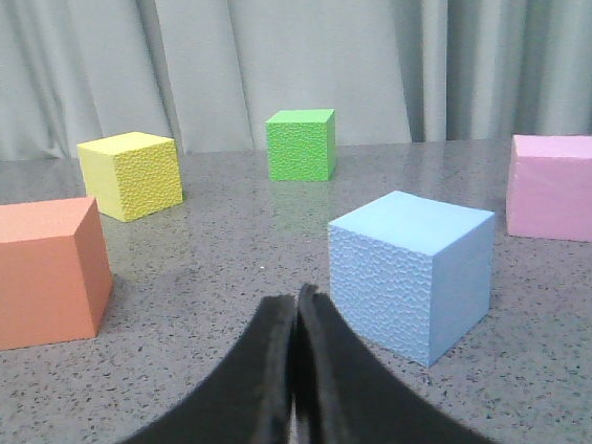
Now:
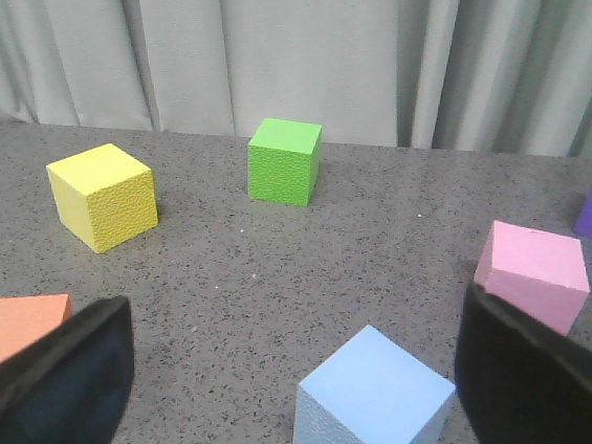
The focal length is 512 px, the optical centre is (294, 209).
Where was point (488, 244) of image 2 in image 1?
[513, 155]
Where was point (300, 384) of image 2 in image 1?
[330, 223]
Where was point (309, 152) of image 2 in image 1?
[324, 121]
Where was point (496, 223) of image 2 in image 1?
[516, 138]
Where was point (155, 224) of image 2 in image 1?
[180, 201]
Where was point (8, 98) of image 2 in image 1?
[43, 135]
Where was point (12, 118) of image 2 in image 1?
[46, 155]
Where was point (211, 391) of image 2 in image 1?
[242, 294]
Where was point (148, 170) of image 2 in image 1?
[171, 139]
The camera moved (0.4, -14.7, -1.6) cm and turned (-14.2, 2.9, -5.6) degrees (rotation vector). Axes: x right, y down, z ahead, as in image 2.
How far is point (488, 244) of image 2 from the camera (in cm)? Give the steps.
In image 1: (513, 155)
Lens distortion: small
Corrected for the turn = (513, 155) rotated by (14.2, -2.9, 5.6) degrees = (504, 45)
Shift in y = 45 - 244 = -199 px
Pixels from centre = 45 - 209 = -164 px
Depth = (focal length * move down - pixels from centre * move ahead) / shift = (512 * (-14.7) - (-164) * (-1.6)) / (-199) = (-7526.4 - 262.4) / (-199) = -7788.8 / (-199) = 39.1 cm
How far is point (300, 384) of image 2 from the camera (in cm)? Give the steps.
In image 1: (330, 223)
Lens distortion: small
Corrected for the turn = (330, 223) rotated by (14.2, -2.9, 5.6) degrees = (309, 97)
Shift in y = 97 - 384 = -287 px
Pixels from centre = 97 - 209 = -112 px
Depth = (focal length * move down - pixels from centre * move ahead) / shift = (512 * (-14.7) - (-112) * (-1.6)) / (-287) = (-7526.4 - 179.2) / (-287) = -7705.6 / (-287) = 26.8 cm
